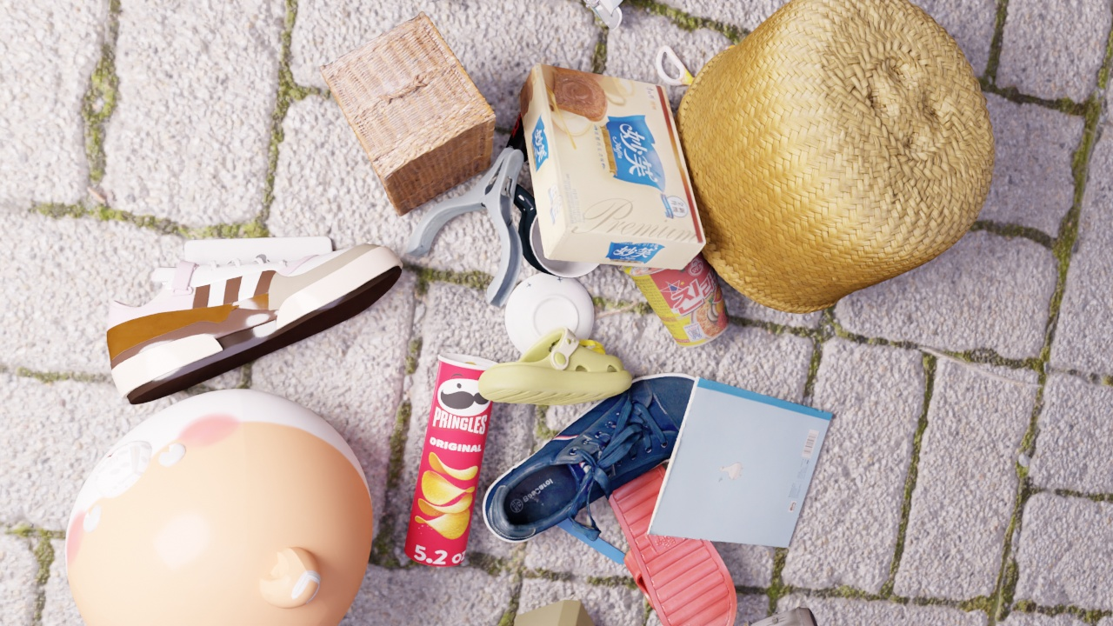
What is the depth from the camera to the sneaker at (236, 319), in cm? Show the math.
Edge pixels: (111, 375), (396, 254)
Actual size across the view ≈ 31.1 cm
Size in pixels = sqrt((396 - 111)^2 + (375 - 254)^2) = 310 px
Focal length ≈ 800 px
Depth = focal length * actual size / size in pixels = 800 * 31.1 / 310 = 80.3 cm
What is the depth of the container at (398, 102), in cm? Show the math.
Edge pixels: (377, 37), (457, 185)
Actual size across the view ≈ 16.2 cm
Size in pixels = sqrt((457 - 377)^2 + (185 - 37)^2) = 168 px
Depth = focal length * actual size / size in pixels = 800 * 16.2 / 168 = 77.1 cm
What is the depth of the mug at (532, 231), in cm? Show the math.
Edge pixels: (515, 188), (592, 270)
Actual size across the view ≈ 12.1 cm
Size in pixels = sqrt((592 - 515)^2 + (270 - 188)^2) = 112 px
Depth = focal length * actual size / size in pixels = 800 * 12.1 / 112 = 86.4 cm
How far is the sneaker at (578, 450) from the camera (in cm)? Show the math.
Edge pixels: (482, 515), (693, 384)
Actual size across the view ≈ 27.0 cm
Size in pixels = sqrt((693 - 482)^2 + (515 - 384)^2) = 248 px
Depth = focal length * actual size / size in pixels = 800 * 27.0 / 248 = 87.1 cm
